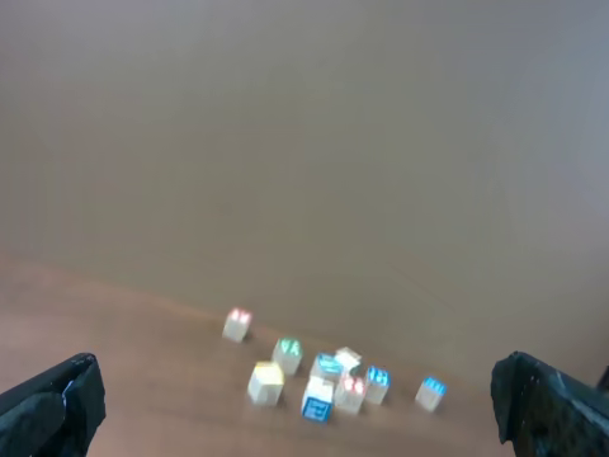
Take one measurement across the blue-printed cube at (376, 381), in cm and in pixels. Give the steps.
Physical size ≈ 4.8 cm
Opposite edges: (370, 402), (381, 368)
Apparent size = √((381 − 370)² + (402 − 368)²) = 36 px
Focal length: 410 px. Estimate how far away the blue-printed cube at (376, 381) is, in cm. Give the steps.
Distance from the camera = focal length × physical size / apparent size = 410 × 4.8 / 36 = 54.7 cm
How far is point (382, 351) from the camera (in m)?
0.701
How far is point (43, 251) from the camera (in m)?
0.604
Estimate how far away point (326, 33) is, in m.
0.562
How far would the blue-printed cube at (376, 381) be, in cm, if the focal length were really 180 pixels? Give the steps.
Distance from the camera = focal length × physical size / apparent size = 180 × 4.8 / 36 = 24.0 cm
